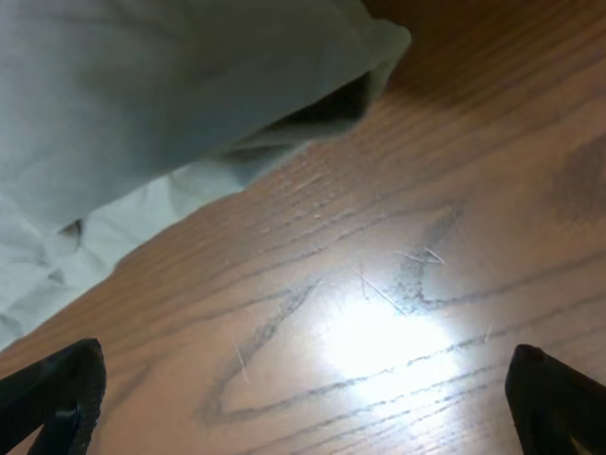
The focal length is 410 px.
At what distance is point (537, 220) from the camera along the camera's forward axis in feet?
0.651

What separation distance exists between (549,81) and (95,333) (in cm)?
28.0

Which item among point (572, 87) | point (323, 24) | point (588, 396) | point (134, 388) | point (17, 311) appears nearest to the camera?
point (588, 396)

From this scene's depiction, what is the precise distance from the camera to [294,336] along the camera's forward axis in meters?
0.231

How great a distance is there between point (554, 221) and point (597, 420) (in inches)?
6.04

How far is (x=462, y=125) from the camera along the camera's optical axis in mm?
193

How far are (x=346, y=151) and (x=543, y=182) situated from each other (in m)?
0.095

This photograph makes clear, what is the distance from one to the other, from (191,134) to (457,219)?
0.445 ft

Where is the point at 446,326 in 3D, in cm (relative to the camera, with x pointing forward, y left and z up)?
(21.7, -7.6, -5.3)

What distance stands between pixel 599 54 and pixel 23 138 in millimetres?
237

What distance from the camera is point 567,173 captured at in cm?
19.2

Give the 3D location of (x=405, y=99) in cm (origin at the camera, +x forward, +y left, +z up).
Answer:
(19.4, -4.9, 6.1)

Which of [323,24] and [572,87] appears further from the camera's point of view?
[572,87]

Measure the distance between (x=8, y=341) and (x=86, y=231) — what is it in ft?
0.330

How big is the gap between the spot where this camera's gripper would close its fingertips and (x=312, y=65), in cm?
10.1

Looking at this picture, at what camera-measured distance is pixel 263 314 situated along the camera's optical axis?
9.09 inches

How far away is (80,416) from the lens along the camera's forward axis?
0.283ft

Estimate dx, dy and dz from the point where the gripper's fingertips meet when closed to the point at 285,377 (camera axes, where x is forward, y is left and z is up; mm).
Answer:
(143, 10, -52)

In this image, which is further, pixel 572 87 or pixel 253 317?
pixel 253 317

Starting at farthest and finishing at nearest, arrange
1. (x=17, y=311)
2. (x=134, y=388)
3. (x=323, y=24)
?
(x=134, y=388) → (x=17, y=311) → (x=323, y=24)

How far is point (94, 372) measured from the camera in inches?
3.64

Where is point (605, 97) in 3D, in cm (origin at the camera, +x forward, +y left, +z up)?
(18.2, -13.7, 5.8)

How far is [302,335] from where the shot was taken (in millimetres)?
230

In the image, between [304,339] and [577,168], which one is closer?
[577,168]

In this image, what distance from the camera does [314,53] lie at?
0.460ft

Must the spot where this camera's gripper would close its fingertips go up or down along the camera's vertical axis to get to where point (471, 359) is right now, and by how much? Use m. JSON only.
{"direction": "down", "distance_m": 0.037}

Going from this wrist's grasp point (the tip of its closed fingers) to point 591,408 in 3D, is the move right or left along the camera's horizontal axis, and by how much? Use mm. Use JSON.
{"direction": "right", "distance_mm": 48}
